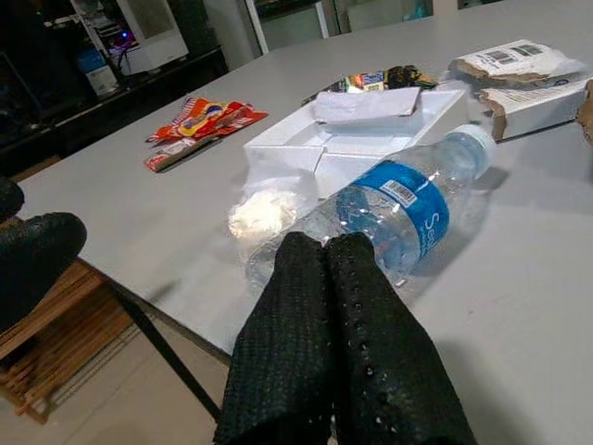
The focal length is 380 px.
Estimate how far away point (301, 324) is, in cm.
6.2
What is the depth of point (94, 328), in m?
1.295
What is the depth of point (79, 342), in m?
1.263
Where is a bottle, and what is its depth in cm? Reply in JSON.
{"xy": [404, 203], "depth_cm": 16.5}
